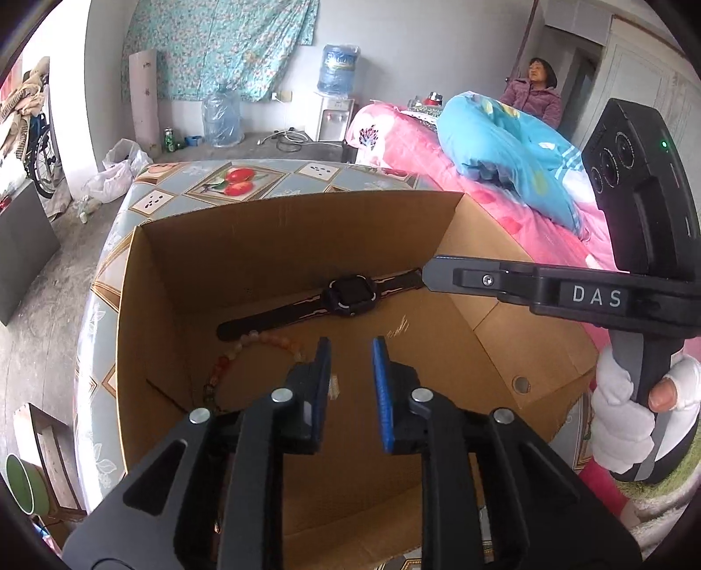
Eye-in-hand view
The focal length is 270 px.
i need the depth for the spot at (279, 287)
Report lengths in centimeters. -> 25.4
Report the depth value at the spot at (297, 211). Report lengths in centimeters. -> 20.1
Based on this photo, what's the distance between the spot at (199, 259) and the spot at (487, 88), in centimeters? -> 269.9
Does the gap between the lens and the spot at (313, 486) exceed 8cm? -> Yes
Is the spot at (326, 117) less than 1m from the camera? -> No
